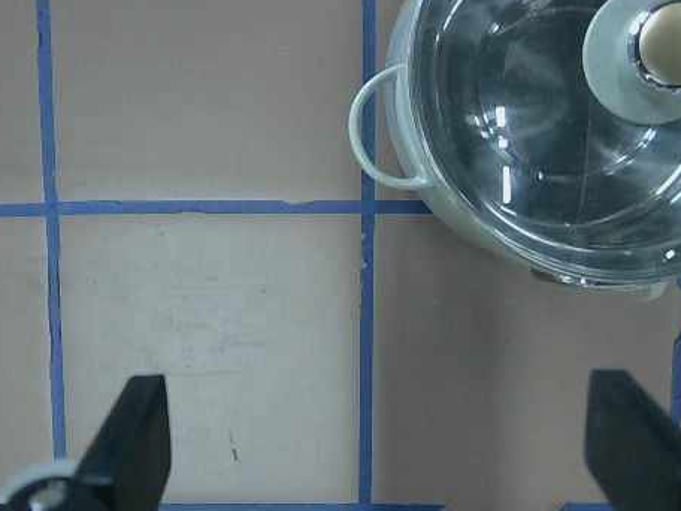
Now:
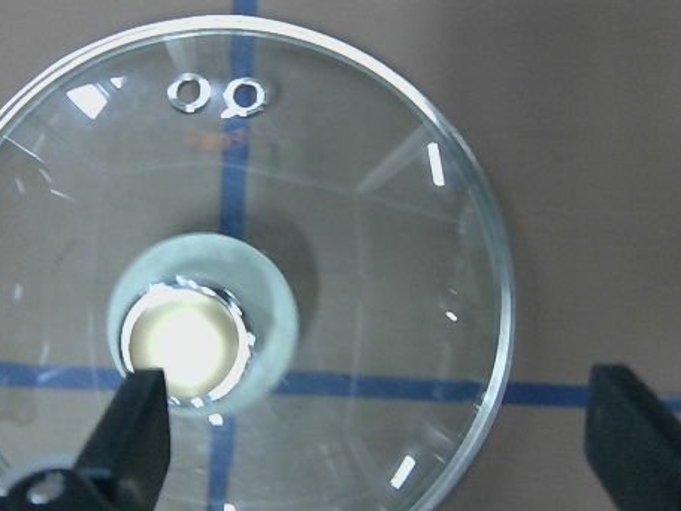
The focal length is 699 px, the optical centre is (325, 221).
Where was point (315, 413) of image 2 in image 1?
[101, 222]
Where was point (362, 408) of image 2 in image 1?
[126, 218]
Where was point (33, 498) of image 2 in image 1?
on the gripper
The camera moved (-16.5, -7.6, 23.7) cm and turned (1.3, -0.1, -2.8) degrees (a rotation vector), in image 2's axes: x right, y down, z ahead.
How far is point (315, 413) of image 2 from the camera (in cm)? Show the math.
In image 1: (101, 222)
Lens distortion: small
Without the rotation = (101, 222) rotated by (-1.3, 0.1, 2.8) degrees = (102, 227)
Parallax in x = 102 − 315 = -213 px
Pixels from centre = 102 − 325 = -223 px
Depth = (focal length × move right − pixels from centre × move ahead) / parallax = (699 × (-16.5) − (-223) × 23.7) / (-213) = (-11533.5 − (-5285.1)) / (-213) = -6248.4 / (-213) = 29.3 cm
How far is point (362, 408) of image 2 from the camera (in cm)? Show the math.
In image 1: (126, 218)
Lens distortion: small
Without the rotation = (126, 218) rotated by (-1.3, 0.1, 2.8) degrees = (127, 224)
Parallax in x = 127 − 362 = -235 px
Pixels from centre = 127 − 325 = -198 px
Depth = (focal length × move right − pixels from centre × move ahead) / parallax = (699 × (-16.5) − (-198) × 23.7) / (-235) = (-11533.5 − (-4692.6)) / (-235) = -6840.9 / (-235) = 29.1 cm
